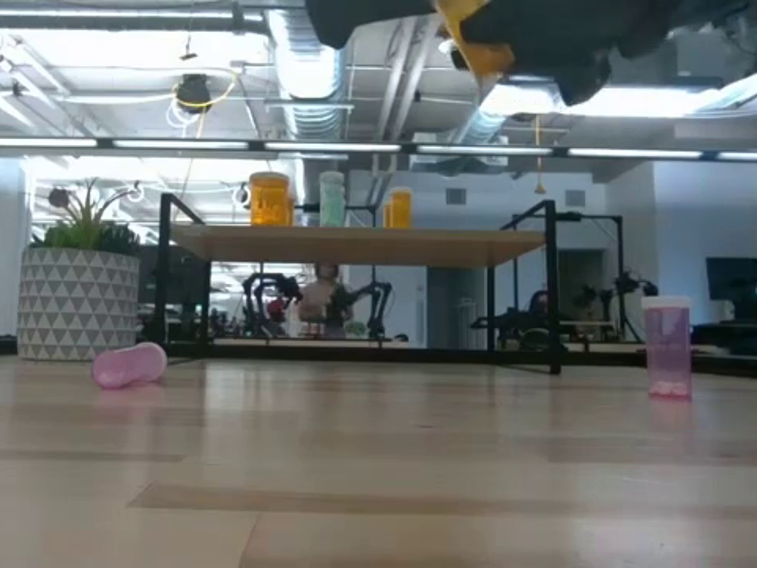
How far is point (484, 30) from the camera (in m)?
0.261
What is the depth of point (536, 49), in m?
0.291
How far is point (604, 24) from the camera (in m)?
0.242
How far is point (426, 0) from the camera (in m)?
0.315
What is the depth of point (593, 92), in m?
0.327
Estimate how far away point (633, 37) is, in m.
0.281
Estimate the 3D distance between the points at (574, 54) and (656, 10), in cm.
4.3
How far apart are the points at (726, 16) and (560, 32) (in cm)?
9.7
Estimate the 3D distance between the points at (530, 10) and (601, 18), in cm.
3.2
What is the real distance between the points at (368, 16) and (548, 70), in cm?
11.9
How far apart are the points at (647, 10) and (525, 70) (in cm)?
6.3
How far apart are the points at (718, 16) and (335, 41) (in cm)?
22.6
